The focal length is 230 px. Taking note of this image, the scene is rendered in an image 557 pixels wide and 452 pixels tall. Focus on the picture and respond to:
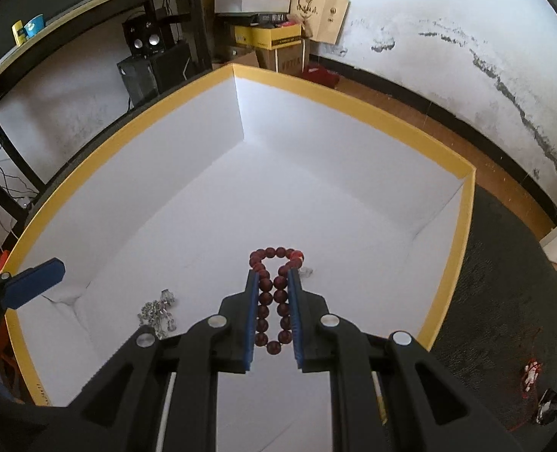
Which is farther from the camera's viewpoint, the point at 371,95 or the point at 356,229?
the point at 371,95

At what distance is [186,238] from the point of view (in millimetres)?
216

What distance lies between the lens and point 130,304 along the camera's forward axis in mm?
182

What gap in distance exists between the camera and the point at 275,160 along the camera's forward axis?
262mm

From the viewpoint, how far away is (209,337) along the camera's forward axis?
7.0 cm

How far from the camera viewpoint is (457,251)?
0.10 m

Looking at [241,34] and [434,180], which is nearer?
[434,180]

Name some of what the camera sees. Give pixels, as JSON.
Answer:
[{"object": "silver chain", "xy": [158, 311]}, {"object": "red bead bracelet", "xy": [276, 254]}]

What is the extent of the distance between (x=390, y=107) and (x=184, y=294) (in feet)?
4.58

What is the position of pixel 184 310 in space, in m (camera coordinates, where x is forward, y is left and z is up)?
(0.182, 0.081, -0.074)

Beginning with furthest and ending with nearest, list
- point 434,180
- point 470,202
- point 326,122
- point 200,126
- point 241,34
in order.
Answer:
point 241,34, point 200,126, point 326,122, point 434,180, point 470,202

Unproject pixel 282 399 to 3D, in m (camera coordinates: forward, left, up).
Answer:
(0.146, -0.004, -0.136)

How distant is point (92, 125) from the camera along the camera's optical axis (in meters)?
0.85

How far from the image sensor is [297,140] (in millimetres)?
224

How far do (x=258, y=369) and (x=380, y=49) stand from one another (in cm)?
154.0

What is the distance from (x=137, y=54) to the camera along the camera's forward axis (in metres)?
0.66

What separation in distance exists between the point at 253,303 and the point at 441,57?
1461 mm

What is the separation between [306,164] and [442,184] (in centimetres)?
14.2
